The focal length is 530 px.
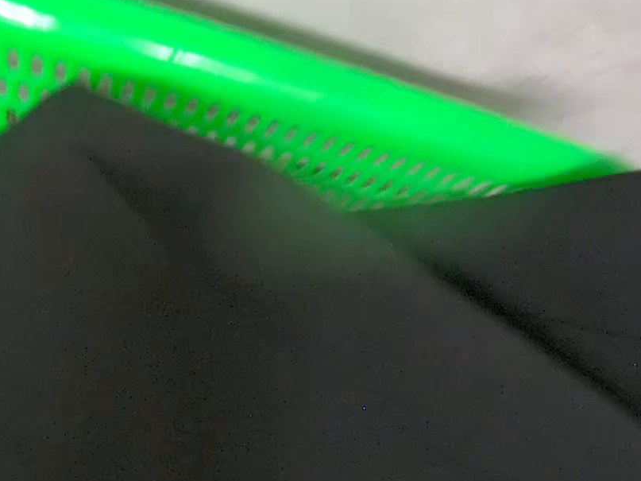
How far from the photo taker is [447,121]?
191 mm

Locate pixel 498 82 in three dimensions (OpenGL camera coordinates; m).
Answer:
(0.077, 0.067, -0.275)

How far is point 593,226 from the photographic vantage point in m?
0.203

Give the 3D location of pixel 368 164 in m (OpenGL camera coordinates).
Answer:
(0.014, 0.024, -0.198)

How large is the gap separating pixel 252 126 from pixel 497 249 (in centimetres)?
9.2

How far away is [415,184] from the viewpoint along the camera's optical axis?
212mm

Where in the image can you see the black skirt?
(196, 398)

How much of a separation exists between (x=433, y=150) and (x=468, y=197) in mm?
33

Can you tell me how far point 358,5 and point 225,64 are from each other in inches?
3.28

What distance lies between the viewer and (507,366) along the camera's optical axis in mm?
161

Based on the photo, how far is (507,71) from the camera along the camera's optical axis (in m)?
0.270

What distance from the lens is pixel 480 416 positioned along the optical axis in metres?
0.153

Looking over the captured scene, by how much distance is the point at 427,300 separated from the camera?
15.7 cm

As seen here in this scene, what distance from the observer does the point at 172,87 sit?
156 millimetres
